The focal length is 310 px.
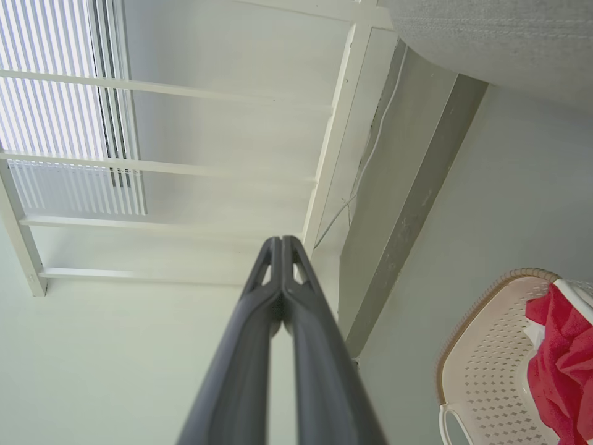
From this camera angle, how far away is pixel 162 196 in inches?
41.11

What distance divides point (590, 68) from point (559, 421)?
1.417 ft

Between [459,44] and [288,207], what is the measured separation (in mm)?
902

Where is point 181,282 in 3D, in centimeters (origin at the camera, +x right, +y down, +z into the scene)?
(-38.9, 20.5, 100.1)

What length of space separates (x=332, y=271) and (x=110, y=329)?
30.74 inches

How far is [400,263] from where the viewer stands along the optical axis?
860 mm

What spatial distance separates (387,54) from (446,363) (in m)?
0.805

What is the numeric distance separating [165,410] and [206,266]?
0.464 m

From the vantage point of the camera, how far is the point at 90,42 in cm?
62.6

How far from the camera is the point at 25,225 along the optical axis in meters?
0.768

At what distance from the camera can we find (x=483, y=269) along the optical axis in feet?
1.983

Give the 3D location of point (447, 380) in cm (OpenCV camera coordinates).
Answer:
(23.7, 24.9, 49.1)

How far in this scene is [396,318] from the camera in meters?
0.885

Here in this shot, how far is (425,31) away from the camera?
0.299 meters

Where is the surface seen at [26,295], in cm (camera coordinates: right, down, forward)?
(-86.0, 23.3, 87.6)

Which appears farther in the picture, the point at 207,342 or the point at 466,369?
the point at 207,342

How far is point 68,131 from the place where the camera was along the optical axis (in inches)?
27.53

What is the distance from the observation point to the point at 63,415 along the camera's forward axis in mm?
822

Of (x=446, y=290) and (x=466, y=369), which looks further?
(x=446, y=290)

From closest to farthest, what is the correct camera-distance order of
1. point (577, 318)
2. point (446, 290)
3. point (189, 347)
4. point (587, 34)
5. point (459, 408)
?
point (587, 34) < point (577, 318) < point (459, 408) < point (446, 290) < point (189, 347)

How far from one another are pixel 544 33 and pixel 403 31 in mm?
207

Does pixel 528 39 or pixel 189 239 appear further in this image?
pixel 189 239

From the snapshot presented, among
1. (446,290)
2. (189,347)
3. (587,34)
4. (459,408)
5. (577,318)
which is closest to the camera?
(587,34)
